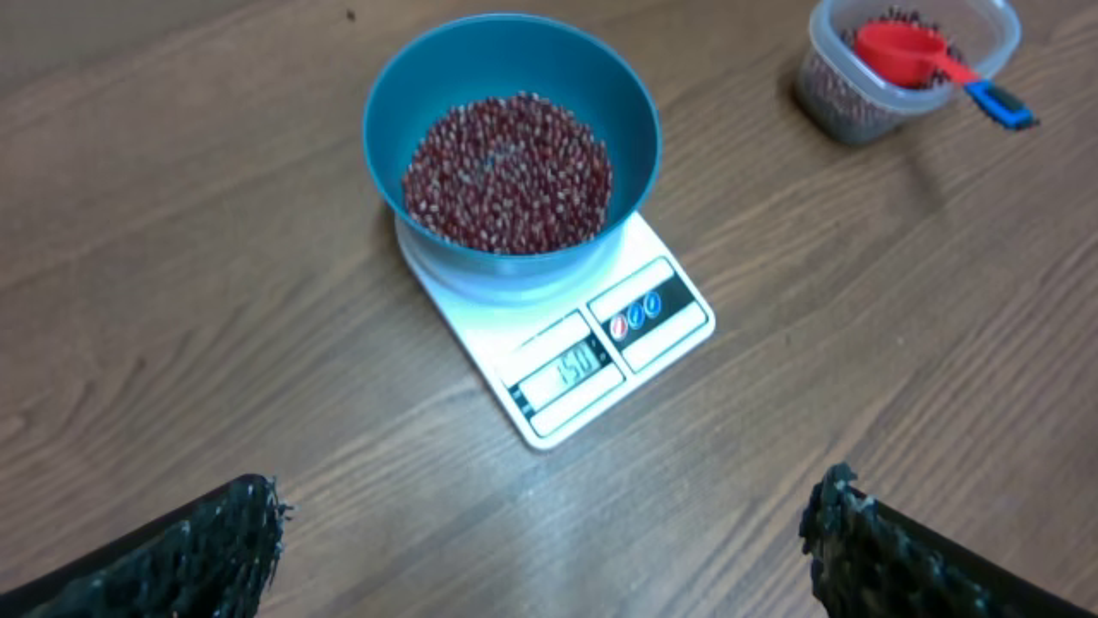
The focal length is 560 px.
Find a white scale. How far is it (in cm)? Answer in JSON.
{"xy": [570, 337], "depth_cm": 35.5}
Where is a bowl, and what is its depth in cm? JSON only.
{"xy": [501, 54], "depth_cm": 35.6}
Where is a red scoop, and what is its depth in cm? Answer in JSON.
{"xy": [901, 48], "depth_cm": 43.6}
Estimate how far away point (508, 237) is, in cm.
34.1
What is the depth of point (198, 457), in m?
0.327
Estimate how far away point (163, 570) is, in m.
0.069
